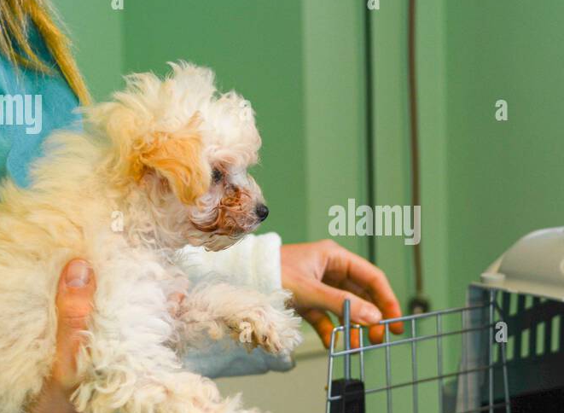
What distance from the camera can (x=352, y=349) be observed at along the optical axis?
0.94 m

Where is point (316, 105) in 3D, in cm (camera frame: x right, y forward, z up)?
(7, 196, 20)

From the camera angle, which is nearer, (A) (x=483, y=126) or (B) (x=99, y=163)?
(B) (x=99, y=163)

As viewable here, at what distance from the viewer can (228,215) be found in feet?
2.45

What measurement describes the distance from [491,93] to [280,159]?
0.46 metres

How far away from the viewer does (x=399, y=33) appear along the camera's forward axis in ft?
6.86

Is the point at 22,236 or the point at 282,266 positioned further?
the point at 282,266

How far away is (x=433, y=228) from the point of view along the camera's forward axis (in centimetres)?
218

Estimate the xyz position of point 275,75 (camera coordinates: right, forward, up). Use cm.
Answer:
(-1, 195, 25)

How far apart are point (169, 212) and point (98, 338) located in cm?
11

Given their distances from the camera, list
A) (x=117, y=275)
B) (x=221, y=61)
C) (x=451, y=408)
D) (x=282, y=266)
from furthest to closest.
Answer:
(x=221, y=61), (x=451, y=408), (x=282, y=266), (x=117, y=275)

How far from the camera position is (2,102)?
2.55 ft

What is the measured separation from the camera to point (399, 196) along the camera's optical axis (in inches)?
83.1

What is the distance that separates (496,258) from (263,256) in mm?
1303

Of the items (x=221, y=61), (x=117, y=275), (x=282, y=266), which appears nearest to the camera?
(x=117, y=275)

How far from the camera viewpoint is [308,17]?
1.93 meters

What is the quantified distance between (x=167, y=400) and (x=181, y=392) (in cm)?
1

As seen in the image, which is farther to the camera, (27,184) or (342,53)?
(342,53)

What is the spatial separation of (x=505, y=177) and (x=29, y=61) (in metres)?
1.33

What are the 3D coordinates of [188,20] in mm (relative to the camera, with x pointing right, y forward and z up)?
(-172, 1916, 347)

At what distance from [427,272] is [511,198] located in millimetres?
268

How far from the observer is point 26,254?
70 centimetres

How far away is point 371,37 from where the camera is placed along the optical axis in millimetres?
2028
